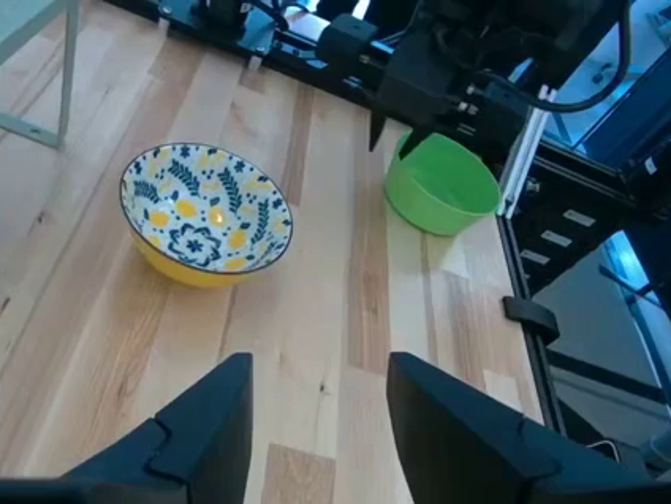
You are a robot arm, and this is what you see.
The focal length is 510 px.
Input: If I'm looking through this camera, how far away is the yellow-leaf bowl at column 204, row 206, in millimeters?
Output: It's about 402 millimeters away.
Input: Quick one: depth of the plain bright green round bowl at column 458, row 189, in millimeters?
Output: Approximately 548 millimeters.
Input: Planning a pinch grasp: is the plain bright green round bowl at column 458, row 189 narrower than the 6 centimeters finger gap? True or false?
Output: false
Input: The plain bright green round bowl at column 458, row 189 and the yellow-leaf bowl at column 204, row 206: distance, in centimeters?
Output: I'd say 29.3 centimeters.
